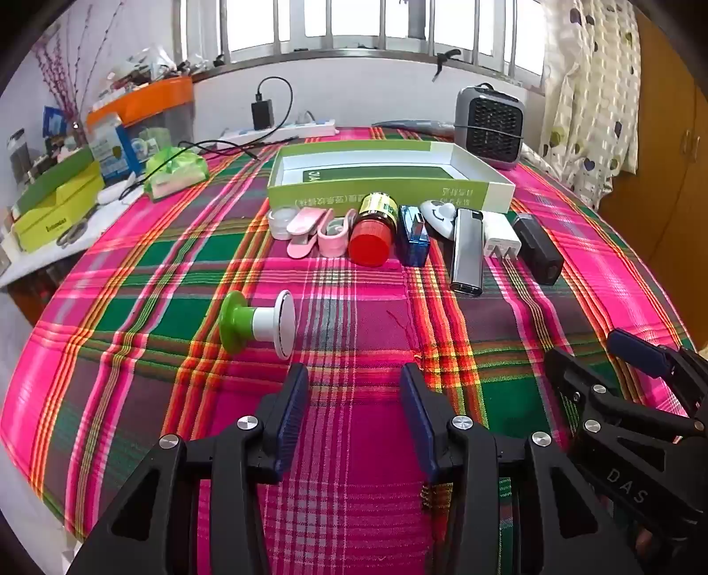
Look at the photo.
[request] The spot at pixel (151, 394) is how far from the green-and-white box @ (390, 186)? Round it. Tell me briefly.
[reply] approx 23 cm
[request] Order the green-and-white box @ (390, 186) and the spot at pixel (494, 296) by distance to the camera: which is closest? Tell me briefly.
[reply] It looks like the spot at pixel (494, 296) is nearer.
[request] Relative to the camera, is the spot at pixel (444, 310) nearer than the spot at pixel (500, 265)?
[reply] yep
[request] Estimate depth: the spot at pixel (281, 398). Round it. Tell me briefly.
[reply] Somewhere near 9 cm.
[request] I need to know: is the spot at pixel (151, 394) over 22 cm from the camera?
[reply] nope
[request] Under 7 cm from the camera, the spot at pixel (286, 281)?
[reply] nope
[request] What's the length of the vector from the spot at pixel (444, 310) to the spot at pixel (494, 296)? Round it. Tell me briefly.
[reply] approx 4 cm
